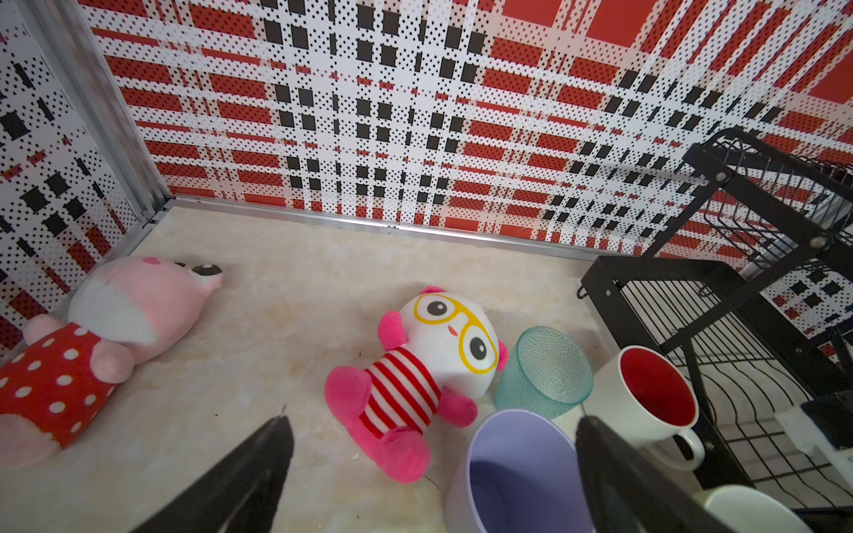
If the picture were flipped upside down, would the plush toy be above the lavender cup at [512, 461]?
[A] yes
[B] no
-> [B] no
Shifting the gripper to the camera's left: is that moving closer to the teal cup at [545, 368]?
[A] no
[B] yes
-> [A] no
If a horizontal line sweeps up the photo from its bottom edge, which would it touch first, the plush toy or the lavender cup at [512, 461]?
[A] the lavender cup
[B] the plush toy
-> [A] the lavender cup
